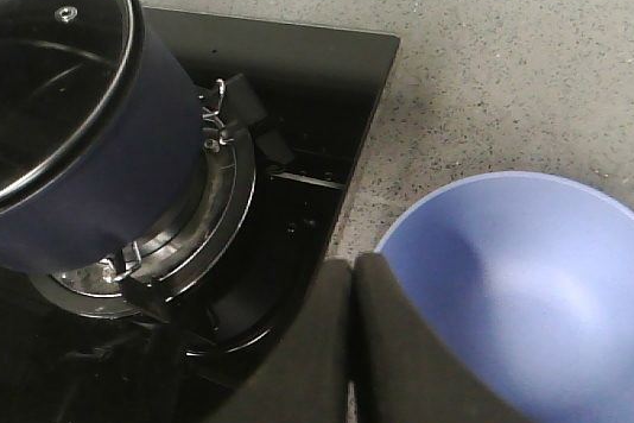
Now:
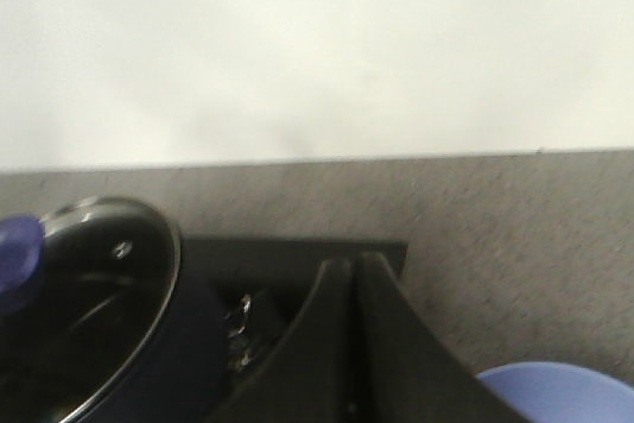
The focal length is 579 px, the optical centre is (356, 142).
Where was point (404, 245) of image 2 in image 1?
[397, 38]
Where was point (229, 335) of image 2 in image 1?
[203, 116]
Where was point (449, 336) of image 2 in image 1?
[435, 136]
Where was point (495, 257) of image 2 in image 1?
[495, 59]
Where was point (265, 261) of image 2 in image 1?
[244, 44]
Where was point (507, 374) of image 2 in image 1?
[490, 182]
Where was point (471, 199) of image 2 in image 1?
out of view
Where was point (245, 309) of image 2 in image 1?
[220, 91]
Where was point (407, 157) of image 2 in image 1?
out of view
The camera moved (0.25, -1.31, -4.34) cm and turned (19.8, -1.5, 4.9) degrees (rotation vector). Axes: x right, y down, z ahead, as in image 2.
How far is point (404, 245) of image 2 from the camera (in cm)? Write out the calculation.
Match in image 1: (397, 38)
Lens distortion: small
With the camera's turn undone = (397, 38) rotated by (-19.8, 1.5, -4.9) degrees = (412, 236)
Disparity in y = 236 - 245 = -9 px, too small to triangulate
Depth: about 47.9 cm
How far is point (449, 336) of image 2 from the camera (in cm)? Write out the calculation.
Match in image 1: (435, 136)
Lens distortion: small
With the camera's turn undone = (435, 136) rotated by (-19.8, 1.5, -4.9) degrees = (464, 336)
Disparity in x = 464 - 449 = 15 px
Pixels from centre = 464 - 356 = 108 px
Depth = (focal length * move right - pixels from centre * move ahead) / disparity = (579 * 0.25 - 108 * (-4.34)) / 15 = (144.75 - (-468.72)) / 15 = 613.47 / 15 = 40.9 cm
